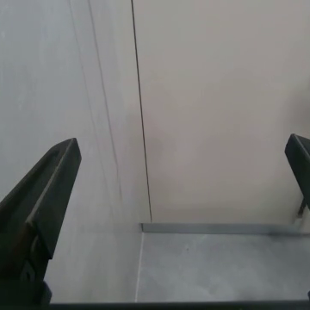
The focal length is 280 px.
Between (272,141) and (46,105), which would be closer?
(46,105)

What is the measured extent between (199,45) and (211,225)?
54.6 cm

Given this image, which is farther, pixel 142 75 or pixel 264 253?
pixel 264 253

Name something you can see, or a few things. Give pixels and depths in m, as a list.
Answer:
- floor [233,267]: 0.776 m

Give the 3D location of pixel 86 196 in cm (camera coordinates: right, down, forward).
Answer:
(-7.9, 4.9, 32.9)

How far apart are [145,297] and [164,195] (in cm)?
27.3

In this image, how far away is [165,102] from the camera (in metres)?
0.553

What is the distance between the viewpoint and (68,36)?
258mm

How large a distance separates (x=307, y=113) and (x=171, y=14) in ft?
1.094

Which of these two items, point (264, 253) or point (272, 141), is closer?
point (272, 141)

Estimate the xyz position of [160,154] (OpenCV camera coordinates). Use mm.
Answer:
(13, -1, 632)

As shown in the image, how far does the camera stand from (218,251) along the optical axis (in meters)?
0.815

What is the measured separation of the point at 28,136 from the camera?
20.0cm

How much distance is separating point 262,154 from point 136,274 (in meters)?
0.445

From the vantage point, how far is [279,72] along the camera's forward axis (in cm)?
50.8

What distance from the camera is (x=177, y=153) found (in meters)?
0.630

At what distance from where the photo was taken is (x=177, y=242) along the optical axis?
2.754 ft

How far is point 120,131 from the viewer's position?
50.3cm
